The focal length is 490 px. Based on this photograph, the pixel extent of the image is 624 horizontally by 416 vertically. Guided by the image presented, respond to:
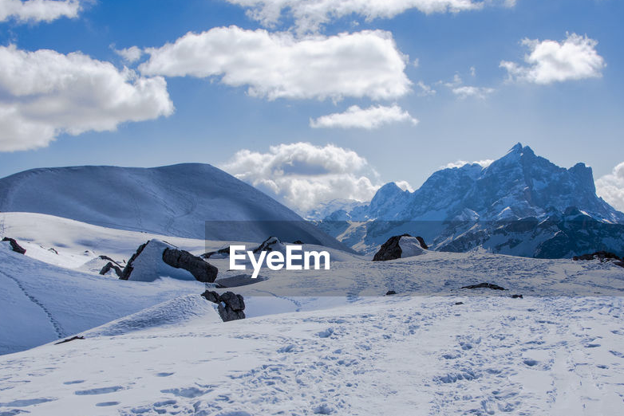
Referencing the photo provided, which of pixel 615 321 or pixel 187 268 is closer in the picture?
pixel 615 321

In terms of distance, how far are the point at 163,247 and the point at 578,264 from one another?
62.4ft

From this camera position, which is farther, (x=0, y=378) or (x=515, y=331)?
(x=515, y=331)

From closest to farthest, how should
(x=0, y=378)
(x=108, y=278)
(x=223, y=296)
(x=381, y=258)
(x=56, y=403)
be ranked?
1. (x=56, y=403)
2. (x=0, y=378)
3. (x=223, y=296)
4. (x=108, y=278)
5. (x=381, y=258)

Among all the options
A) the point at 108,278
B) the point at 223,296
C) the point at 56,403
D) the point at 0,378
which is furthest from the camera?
the point at 108,278

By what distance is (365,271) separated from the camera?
2267 cm

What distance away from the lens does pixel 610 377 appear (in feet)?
22.9

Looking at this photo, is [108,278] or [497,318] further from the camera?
[108,278]

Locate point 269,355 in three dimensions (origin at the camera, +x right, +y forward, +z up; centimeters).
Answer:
(-75, 876, -268)

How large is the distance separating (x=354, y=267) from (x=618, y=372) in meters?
17.4

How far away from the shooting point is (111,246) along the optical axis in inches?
2046

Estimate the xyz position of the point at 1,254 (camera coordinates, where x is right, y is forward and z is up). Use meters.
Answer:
(-9.92, 16.91, -1.61)

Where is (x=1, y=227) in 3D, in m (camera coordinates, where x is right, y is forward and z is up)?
(-31.63, 54.10, -2.37)

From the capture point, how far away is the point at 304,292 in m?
19.5

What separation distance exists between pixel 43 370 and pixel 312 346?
4491 mm

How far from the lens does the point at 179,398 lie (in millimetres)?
6496

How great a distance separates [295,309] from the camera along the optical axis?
55.6 ft

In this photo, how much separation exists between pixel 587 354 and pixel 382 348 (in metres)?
3.74

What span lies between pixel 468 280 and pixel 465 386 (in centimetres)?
1379

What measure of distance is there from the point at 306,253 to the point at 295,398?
89.5ft

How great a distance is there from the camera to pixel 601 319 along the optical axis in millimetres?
11662

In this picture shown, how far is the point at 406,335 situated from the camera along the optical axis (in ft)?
33.9

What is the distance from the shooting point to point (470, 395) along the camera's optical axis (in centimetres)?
645
